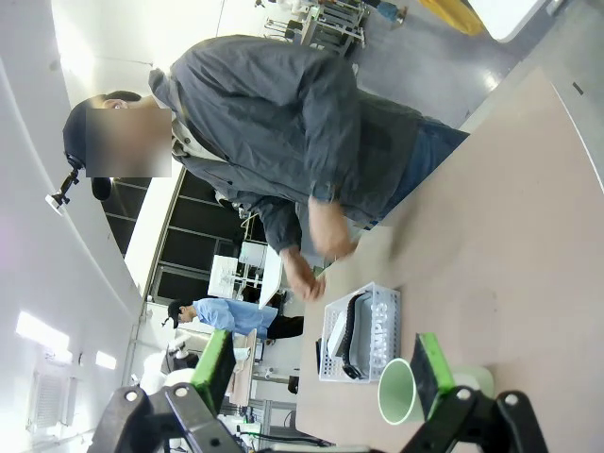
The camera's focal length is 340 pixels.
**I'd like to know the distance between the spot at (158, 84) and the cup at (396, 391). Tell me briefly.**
Roughly 822 mm in a straight line.

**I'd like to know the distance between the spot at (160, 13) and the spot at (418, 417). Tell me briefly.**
Roughly 4745 mm in a straight line.

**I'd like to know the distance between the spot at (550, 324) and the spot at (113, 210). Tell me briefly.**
Roughly 6216 mm in a straight line.

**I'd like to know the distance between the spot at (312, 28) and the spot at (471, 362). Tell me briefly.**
Roughly 4006 mm in a straight line.

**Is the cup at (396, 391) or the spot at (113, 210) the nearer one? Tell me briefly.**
I'd say the cup at (396, 391).

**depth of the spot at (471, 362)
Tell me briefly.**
Approximately 466 mm.

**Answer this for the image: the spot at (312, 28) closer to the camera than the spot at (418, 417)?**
No.

